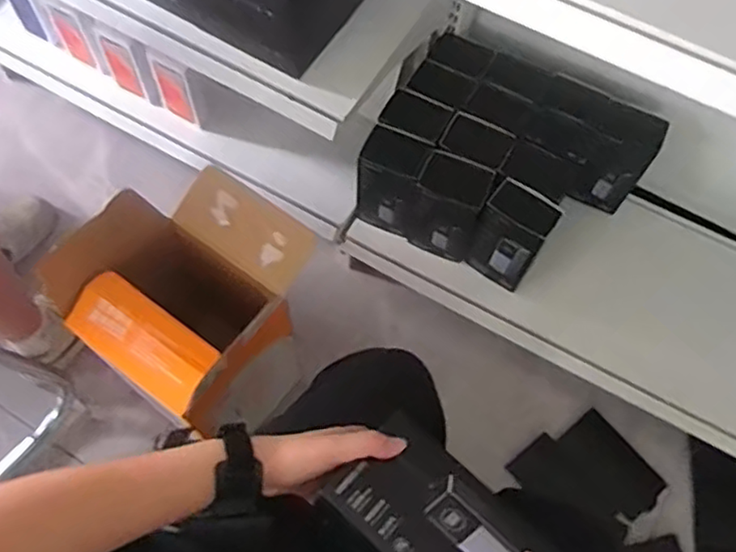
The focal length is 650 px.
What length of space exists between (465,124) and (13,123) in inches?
40.22

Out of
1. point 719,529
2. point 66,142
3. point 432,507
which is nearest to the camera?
point 432,507

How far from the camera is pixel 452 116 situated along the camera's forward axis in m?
1.043

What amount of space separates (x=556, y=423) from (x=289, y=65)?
0.799 metres

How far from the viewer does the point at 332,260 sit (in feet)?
4.123

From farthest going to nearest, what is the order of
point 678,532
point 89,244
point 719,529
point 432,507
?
1. point 719,529
2. point 678,532
3. point 89,244
4. point 432,507

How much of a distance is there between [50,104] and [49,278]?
28.18 inches

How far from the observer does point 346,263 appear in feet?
4.125

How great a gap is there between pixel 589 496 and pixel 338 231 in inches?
26.13

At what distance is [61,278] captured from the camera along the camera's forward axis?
0.848 m

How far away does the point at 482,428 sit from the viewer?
122.9 cm

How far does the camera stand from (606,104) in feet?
3.522

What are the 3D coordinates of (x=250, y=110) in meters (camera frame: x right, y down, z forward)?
(-0.216, -0.305, 1.195)

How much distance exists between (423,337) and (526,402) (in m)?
0.229

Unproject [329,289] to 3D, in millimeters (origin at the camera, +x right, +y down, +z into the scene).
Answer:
(-75, 26, 1250)

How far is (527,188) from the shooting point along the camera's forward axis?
0.996m

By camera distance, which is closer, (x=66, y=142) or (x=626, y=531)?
(x=626, y=531)

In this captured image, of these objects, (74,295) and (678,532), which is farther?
(678,532)

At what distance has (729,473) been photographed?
1278 millimetres

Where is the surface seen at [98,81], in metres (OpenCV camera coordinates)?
(-0.547, -0.395, 1.319)

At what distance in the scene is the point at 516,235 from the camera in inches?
39.29

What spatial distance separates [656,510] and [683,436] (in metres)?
0.143

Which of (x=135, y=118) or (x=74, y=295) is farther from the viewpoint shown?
(x=135, y=118)
